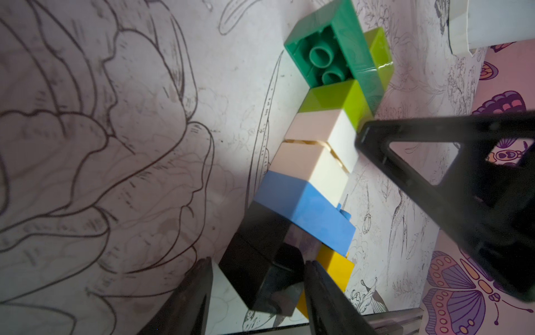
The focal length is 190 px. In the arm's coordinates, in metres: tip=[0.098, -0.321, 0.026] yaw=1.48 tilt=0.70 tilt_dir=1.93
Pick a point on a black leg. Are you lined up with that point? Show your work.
Black leg: at (254, 278)
Spot straight below the gripper: (259, 270)
Error right in the picture ≈ -0.008 m
Error up in the picture ≈ 0.004 m
Picture right, in the arm's axes = (cos(yaw), sin(yaw)) = (cos(1.48), sin(1.48)) = (0.091, 0.996)
Picture up, in the arm's axes = (-sin(yaw), cos(yaw)) = (-0.996, 0.091)
Move = error right × picture right + error up × picture up = -0.008 × (0.091, 0.996) + 0.004 × (-0.996, 0.091) = (-0.005, -0.008) m
New position = tip + move = (0.098, -0.321) + (-0.005, -0.008) = (0.093, -0.329) m
Length of the move = √((-0.005)² + (-0.008)²) = 0.009 m
Lined up (within 0.02 m)? 0.009 < 0.02, so yes
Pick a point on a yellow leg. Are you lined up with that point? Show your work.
Yellow leg: at (335, 266)
Spot straight below the gripper: (259, 270)
Error right in the picture ≈ 0.042 m
Error up in the picture ≈ -0.007 m (as if seen from straight overhead; perspective puts the point's pixel above the landing spot)
Picture right, in the arm's axes = (cos(yaw), sin(yaw)) = (cos(1.48), sin(1.48)) = (0.091, 0.996)
Picture up, in the arm's axes = (-sin(yaw), cos(yaw)) = (-0.996, 0.091)
Move = error right × picture right + error up × picture up = 0.042 × (0.091, 0.996) + (-0.007) × (-0.996, 0.091) = (0.011, 0.041) m
New position = tip + move = (0.098, -0.321) + (0.011, 0.041) = (0.109, -0.280) m
Length of the move = √(0.011² + 0.041²) = 0.042 m
Lined up (within 0.02 m)? 0.042 ≥ 0.02, so no
